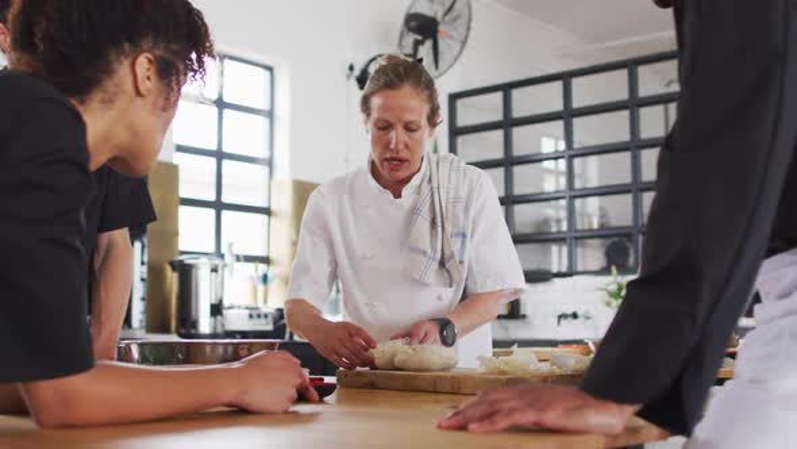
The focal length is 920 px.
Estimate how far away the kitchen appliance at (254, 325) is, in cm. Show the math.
Opposite edges: (223, 322), (284, 323)
Physical size ≈ 37.6 cm
Size in pixels = √((284 - 223)² + (323 - 322)²) = 61 px
Distance from the camera = focal length × physical size / size in pixels = 920 × 37.6 / 61 = 567.1 cm
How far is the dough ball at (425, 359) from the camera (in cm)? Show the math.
Opposite edges: (393, 358), (457, 358)
Physical size ≈ 12.1 cm
Size in pixels = 457 - 393 = 64 px
Distance from the camera = focal length × physical size / size in pixels = 920 × 12.1 / 64 = 173.9 cm
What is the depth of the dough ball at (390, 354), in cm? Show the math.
Opposite edges: (369, 352), (411, 352)
Physical size ≈ 8.4 cm
Size in pixels = 411 - 369 = 42 px
Distance from the camera = focal length × physical size / size in pixels = 920 × 8.4 / 42 = 184.0 cm
